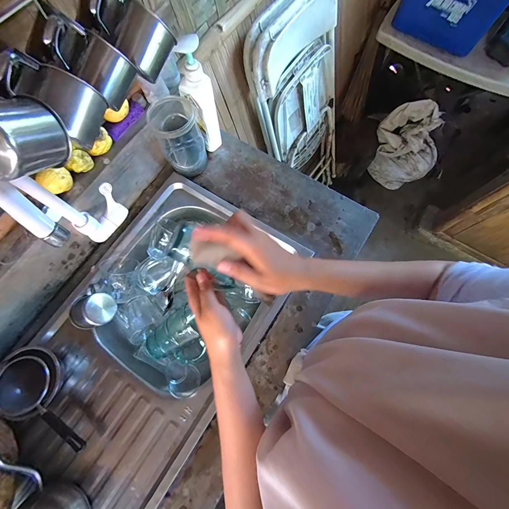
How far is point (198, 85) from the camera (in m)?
0.528
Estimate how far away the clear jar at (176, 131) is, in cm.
58.1
